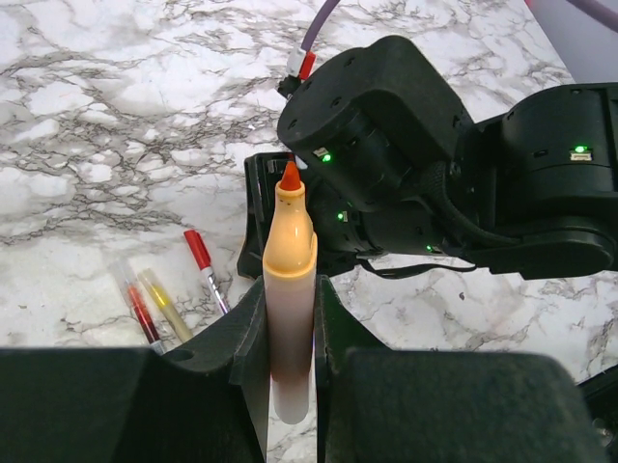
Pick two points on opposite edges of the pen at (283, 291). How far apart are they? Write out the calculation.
Actual span ~ 1.4 cm
Opposite edges: (265, 291), (314, 293)
Span in pixels = sqrt((314 - 265)**2 + (293 - 291)**2) = 49 px
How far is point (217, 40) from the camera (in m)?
0.487
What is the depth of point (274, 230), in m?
0.098
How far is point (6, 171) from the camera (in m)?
0.351
